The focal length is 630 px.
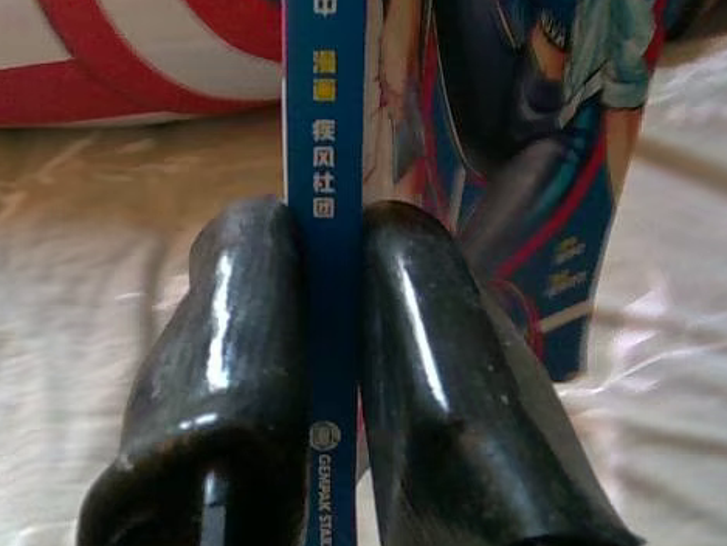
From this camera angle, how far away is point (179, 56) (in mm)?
515

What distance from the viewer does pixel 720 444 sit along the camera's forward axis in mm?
308

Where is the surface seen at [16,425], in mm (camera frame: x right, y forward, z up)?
(-242, 411, -107)

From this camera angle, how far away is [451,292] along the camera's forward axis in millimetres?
69

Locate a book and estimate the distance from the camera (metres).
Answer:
[329, 110], 0.076 metres

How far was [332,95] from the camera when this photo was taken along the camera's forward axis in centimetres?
7.5

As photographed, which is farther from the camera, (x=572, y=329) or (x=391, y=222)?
(x=572, y=329)

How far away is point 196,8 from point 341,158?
0.478m

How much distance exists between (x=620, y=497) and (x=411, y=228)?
0.983ft

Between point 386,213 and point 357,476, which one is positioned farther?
point 357,476

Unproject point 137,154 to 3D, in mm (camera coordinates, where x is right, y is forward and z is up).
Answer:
(-221, 587, 115)

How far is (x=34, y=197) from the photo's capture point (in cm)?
55.2

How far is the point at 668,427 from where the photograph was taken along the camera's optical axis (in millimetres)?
322

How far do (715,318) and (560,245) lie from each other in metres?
0.221

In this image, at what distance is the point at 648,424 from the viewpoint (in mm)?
328

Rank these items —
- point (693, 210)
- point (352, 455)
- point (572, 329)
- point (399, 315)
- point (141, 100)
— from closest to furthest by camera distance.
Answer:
point (399, 315)
point (352, 455)
point (572, 329)
point (693, 210)
point (141, 100)

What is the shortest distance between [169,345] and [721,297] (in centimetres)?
36.0

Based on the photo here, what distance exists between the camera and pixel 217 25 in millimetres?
501
